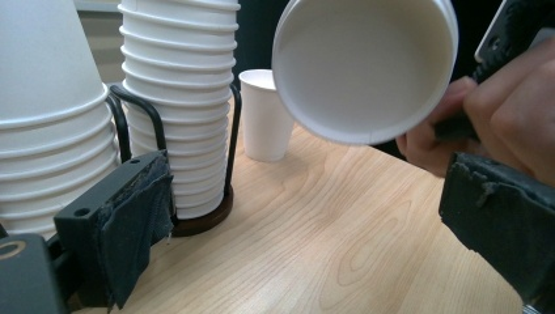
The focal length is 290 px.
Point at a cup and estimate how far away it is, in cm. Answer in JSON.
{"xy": [266, 118], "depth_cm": 35.8}
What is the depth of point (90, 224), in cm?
5.8
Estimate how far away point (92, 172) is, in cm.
17.3
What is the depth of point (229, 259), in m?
0.250
